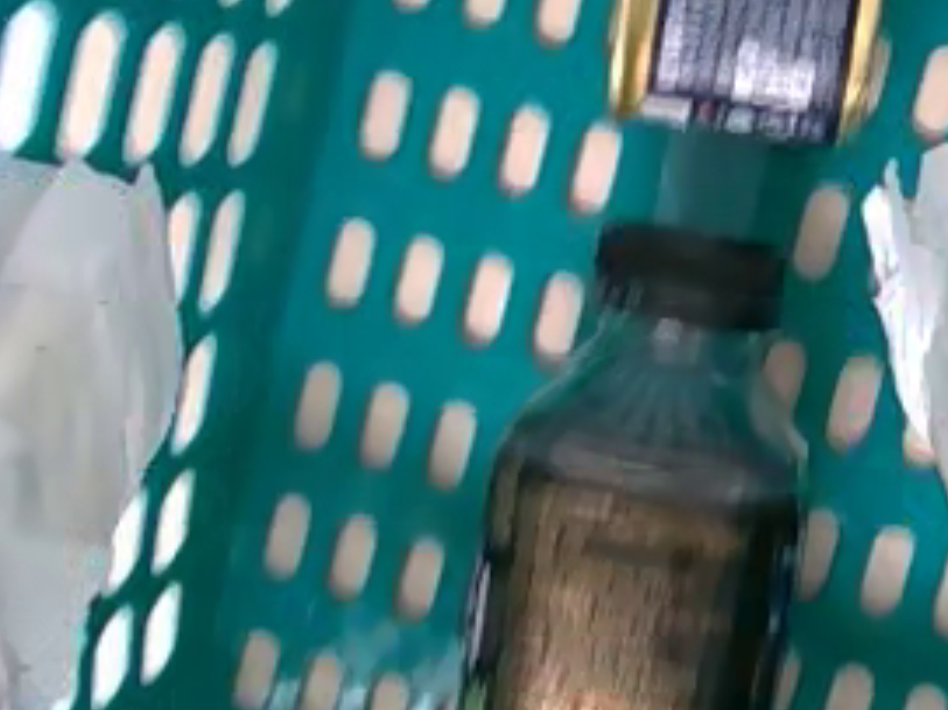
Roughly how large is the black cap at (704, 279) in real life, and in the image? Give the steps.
Physical size ~ 3.8 cm
Edges: (594, 258), (780, 295)
Size in the image = sqrt((780 - 594)**2 + (295 - 258)**2) = 190 px
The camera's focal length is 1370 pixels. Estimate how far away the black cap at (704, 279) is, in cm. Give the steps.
Distance from the camera = focal length * physical size / size in the image = 1370 * 3.8 / 190 = 27.4 cm
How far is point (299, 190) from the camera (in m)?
0.330
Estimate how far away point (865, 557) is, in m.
0.326
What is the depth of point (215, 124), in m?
0.292
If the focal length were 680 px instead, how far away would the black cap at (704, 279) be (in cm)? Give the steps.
Distance from the camera = focal length * physical size / size in the image = 680 * 3.8 / 190 = 13.6 cm
